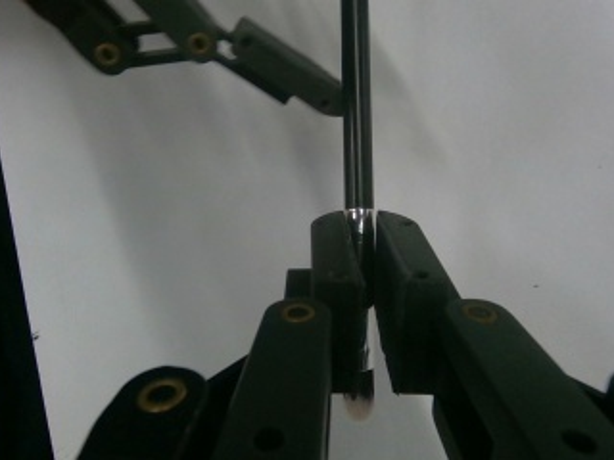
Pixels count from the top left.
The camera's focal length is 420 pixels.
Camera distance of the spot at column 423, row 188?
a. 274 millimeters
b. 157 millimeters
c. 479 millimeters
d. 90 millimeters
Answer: b.
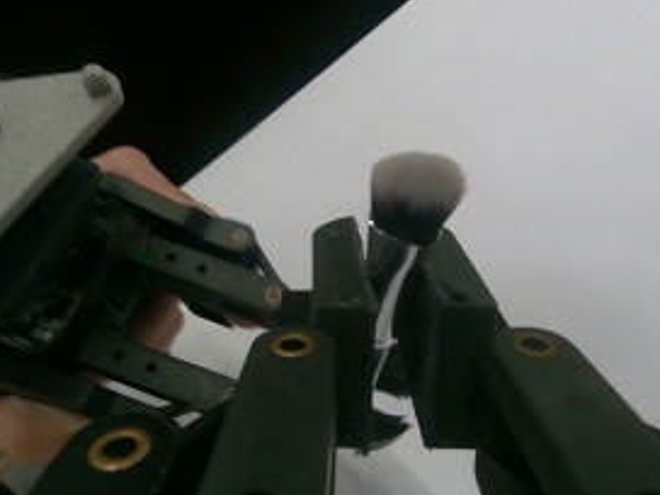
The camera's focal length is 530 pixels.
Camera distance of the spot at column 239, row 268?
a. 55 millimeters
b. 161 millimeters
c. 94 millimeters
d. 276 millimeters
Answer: b.
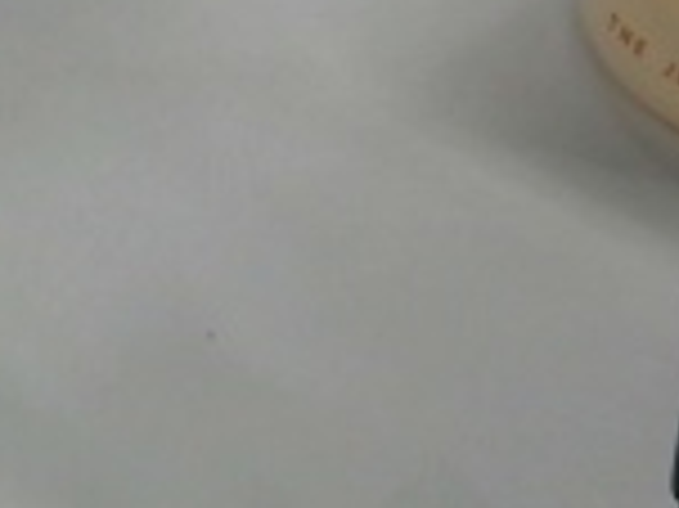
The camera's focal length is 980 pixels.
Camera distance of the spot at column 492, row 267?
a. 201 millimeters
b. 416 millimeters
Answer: a.
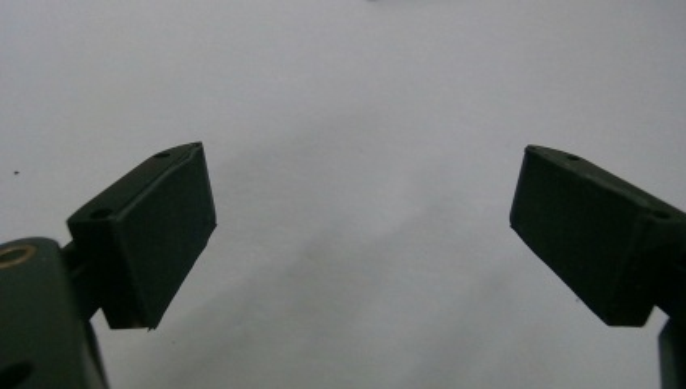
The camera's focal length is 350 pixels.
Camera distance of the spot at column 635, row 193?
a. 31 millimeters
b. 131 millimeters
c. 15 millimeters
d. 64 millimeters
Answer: d.
